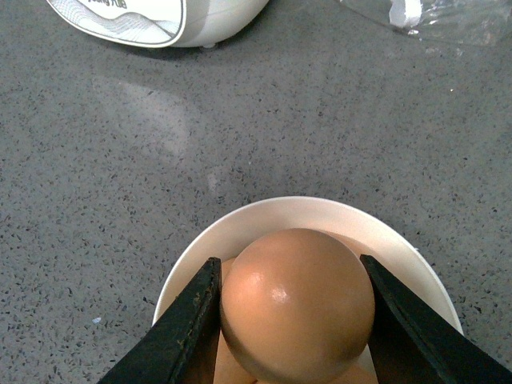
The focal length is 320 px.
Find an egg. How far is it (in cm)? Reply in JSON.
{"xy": [298, 304], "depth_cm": 7.2}
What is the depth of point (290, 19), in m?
0.34
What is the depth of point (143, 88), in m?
0.28
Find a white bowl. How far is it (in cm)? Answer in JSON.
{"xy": [365, 234], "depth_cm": 14.2}
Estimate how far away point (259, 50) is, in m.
0.31
